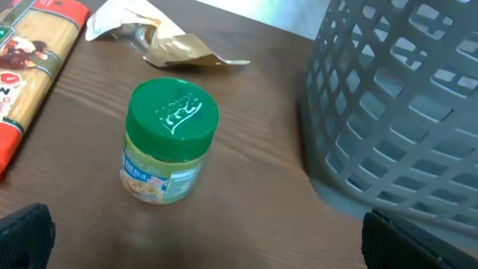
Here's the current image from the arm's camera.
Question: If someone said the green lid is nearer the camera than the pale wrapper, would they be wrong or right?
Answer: Right

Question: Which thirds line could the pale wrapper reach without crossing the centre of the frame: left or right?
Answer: Left

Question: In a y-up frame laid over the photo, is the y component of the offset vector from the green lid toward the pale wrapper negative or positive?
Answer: Positive

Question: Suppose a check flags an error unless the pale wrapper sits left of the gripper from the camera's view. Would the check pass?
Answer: Yes

